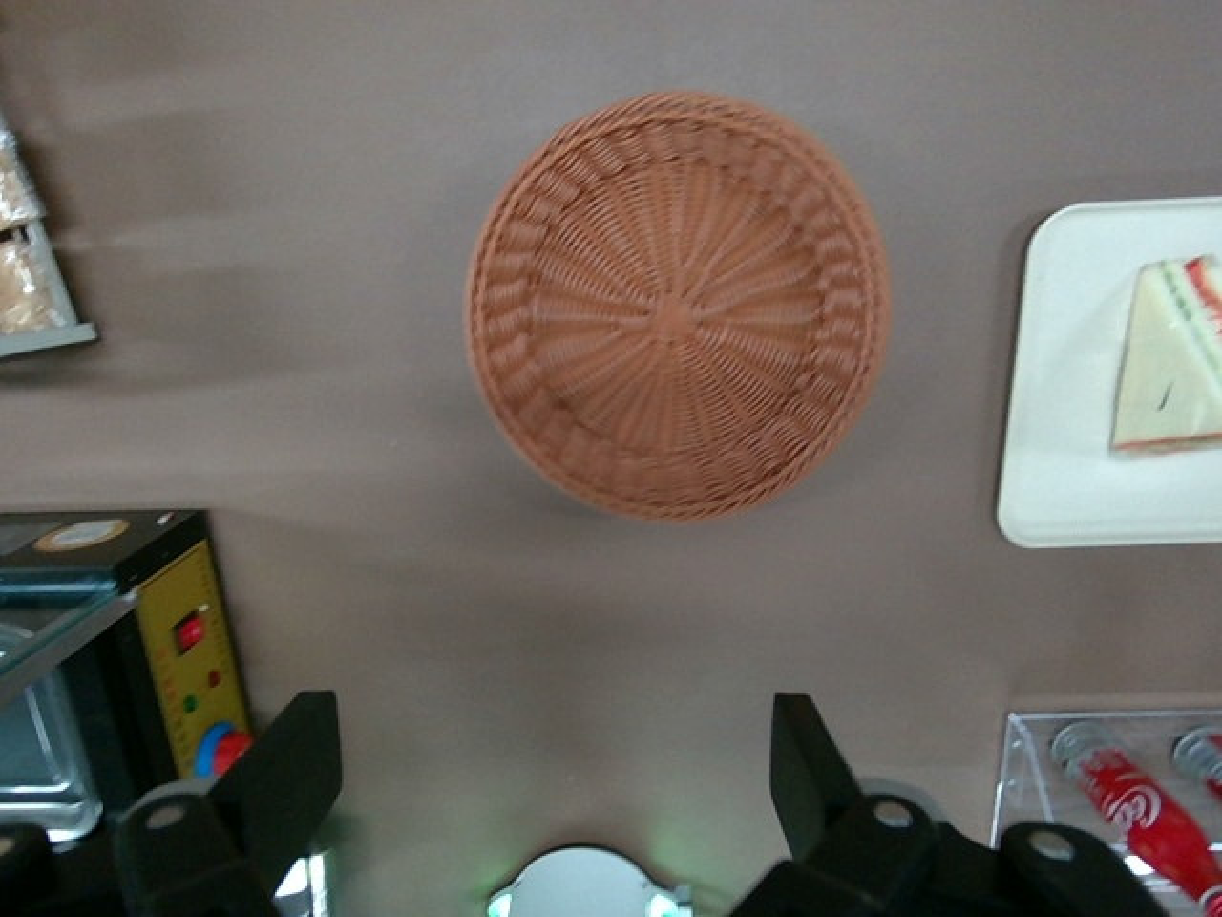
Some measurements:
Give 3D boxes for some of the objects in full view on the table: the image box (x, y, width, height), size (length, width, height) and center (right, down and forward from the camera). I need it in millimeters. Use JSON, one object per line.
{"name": "round wicker basket", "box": [468, 92, 422, 428], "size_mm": [284, 279, 60], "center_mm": [45, -101, 540]}

